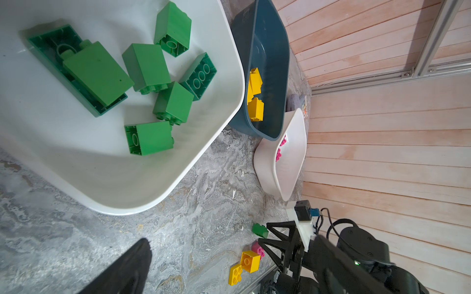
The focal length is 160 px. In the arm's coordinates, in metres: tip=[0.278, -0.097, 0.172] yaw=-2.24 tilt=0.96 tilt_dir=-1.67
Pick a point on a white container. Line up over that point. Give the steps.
White container: at (272, 179)
Where the gripper would land: (150, 210)
Gap right in the picture ≈ 0.288 m
Gap up in the picture ≈ -0.012 m (measured parallel to the ground, though from here the point appears above the landing spot)
Picture right, in the arm's axes = (cos(yaw), sin(yaw)) = (cos(-2.24), sin(-2.24)) = (-0.620, -0.784)
Picture up, in the arm's axes = (-sin(yaw), cos(yaw)) = (0.784, -0.620)
Move = gap right × picture right + gap up × picture up = 0.288 × (-0.620, -0.784) + (-0.012) × (0.784, -0.620) = (-0.188, -0.218) m
Goal = tip + move = (0.278, -0.097) + (-0.188, -0.218) = (0.090, -0.315) m
Length of the move = √((-0.188)² + (-0.218)²) = 0.288 m
Lined up before the move (within 0.02 m)? 0.288 ≥ 0.02, so no
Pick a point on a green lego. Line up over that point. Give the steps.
Green lego: at (174, 21)
Where the gripper would land: (150, 210)
Gap right in the picture ≈ 0.040 m
Gap up in the picture ≈ 0.196 m
Picture right, in the arm's axes = (cos(yaw), sin(yaw)) = (cos(-2.24), sin(-2.24)) = (-0.620, -0.784)
Picture up, in the arm's axes = (-sin(yaw), cos(yaw)) = (0.784, -0.620)
Move = gap right × picture right + gap up × picture up = 0.040 × (-0.620, -0.784) + 0.196 × (0.784, -0.620) = (0.129, -0.153) m
Goal = tip + move = (0.278, -0.097) + (0.129, -0.153) = (0.407, -0.250) m
Length of the move = √(0.129² + (-0.153)²) = 0.200 m
Lined up before the move (within 0.02 m)? 0.200 ≥ 0.02, so no
